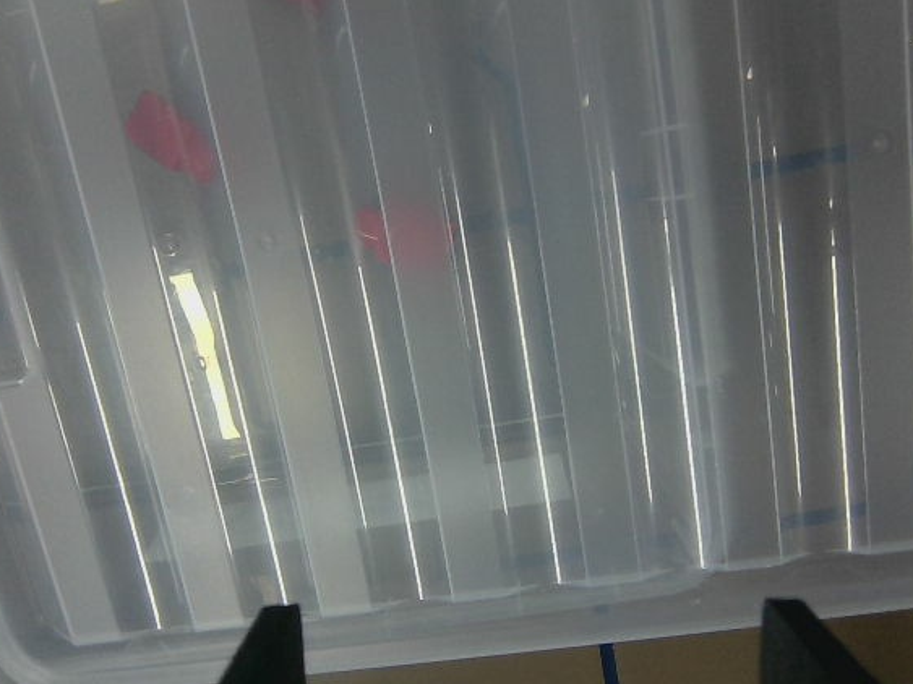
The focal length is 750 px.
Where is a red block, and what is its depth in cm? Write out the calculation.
Pixel: (167, 136)
Endpoints: (135, 108), (211, 179)
Apparent size = √((211 - 135)² + (179 - 108)²) = 104 px
Physical size ≈ 4.1 cm
Distance from the camera = focal length × physical size / apparent size = 750 × 4.1 / 104 = 29.6 cm
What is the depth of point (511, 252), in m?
0.31
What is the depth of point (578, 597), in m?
0.34
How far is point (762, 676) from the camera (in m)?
0.15
